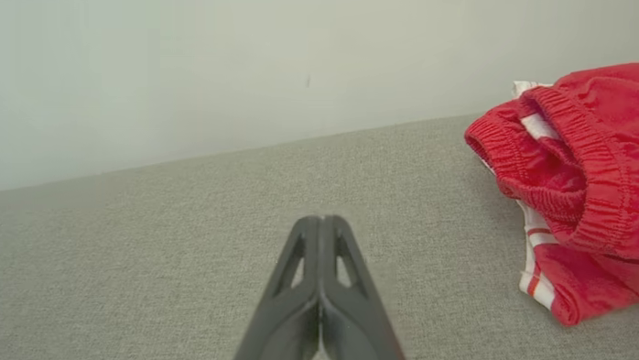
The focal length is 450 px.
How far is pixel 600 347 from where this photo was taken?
0.191 m

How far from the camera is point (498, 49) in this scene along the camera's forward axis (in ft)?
1.651

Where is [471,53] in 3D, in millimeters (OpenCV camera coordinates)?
(174, -144, 510)

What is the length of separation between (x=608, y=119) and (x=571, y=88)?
2.7 centimetres

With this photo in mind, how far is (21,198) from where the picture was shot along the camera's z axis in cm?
46.3

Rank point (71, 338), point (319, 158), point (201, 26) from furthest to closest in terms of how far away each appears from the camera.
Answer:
1. point (201, 26)
2. point (319, 158)
3. point (71, 338)

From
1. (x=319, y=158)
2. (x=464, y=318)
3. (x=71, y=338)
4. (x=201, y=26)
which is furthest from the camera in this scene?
(x=201, y=26)

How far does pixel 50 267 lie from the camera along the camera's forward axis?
12.96 inches

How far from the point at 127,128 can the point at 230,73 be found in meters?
0.171

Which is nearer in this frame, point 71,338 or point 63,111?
point 71,338

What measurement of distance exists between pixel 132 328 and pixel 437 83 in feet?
1.379

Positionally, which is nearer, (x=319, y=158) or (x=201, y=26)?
(x=319, y=158)

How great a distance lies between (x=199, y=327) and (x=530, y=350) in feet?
0.560

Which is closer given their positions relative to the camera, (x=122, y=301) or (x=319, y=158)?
(x=122, y=301)

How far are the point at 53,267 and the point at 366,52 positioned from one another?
1.238 ft

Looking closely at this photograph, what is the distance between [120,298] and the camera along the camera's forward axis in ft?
0.933

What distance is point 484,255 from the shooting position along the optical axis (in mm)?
248

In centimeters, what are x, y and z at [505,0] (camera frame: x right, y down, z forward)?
(20.0, -19.2, 47.3)

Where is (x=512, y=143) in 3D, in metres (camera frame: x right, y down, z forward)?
(0.105, -0.020, 0.243)

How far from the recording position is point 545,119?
0.237 m

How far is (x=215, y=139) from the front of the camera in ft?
1.993

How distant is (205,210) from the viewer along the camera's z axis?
34.9cm

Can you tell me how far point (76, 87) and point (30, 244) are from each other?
11.31 inches
